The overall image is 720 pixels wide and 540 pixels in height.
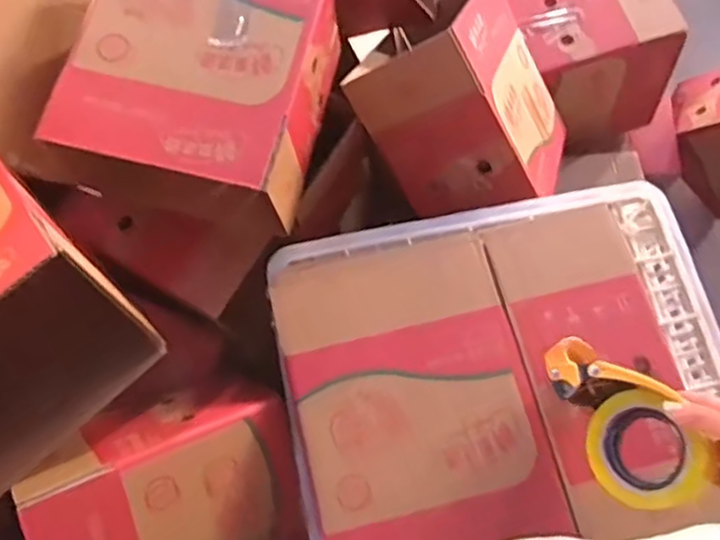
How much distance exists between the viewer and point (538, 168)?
91.4 centimetres

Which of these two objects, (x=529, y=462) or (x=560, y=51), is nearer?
(x=529, y=462)

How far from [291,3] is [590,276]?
0.467 metres

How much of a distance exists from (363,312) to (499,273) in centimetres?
16.5

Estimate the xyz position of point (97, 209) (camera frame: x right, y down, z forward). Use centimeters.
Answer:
(-35.4, -8.1, 90.0)

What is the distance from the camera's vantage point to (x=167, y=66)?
29.21 inches

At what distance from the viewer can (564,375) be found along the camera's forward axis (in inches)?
27.04

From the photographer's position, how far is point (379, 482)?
0.712 meters

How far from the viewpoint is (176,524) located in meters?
0.704

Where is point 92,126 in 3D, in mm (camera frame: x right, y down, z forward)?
(-291, -156, 724)

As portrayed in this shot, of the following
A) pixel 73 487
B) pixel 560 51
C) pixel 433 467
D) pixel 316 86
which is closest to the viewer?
pixel 73 487

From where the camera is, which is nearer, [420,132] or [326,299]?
[326,299]

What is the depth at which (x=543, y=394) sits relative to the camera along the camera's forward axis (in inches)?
29.16

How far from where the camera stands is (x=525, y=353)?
76.3 centimetres

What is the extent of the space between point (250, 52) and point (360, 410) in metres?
0.413

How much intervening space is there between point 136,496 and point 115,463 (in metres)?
0.041

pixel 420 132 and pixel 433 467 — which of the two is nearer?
pixel 433 467

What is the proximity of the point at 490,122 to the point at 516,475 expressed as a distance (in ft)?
1.391

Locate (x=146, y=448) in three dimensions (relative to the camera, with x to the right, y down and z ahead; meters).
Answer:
(-0.219, 0.183, 0.694)

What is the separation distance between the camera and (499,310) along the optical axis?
30.52 inches

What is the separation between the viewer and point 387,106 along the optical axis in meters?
0.874

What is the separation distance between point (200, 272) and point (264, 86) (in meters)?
0.255

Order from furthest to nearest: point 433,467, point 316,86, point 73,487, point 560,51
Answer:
point 560,51, point 316,86, point 433,467, point 73,487
